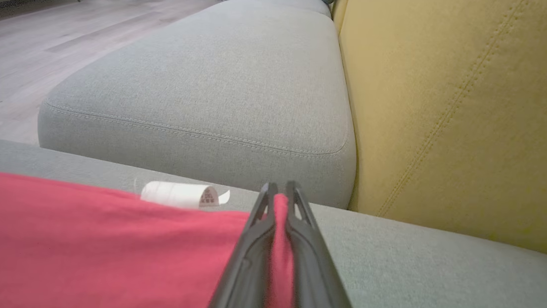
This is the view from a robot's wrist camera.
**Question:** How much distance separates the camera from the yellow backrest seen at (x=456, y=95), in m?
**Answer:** Around 0.243 m.

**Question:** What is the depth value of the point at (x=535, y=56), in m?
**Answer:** Around 0.196 m.

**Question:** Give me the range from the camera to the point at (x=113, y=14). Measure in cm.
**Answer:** Around 212.3 cm.

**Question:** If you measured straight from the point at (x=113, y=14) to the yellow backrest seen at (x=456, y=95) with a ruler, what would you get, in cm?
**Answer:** Around 267.4 cm.

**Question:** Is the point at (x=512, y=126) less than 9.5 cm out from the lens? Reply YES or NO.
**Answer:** NO.

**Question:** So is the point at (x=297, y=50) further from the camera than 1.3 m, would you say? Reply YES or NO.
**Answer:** NO.

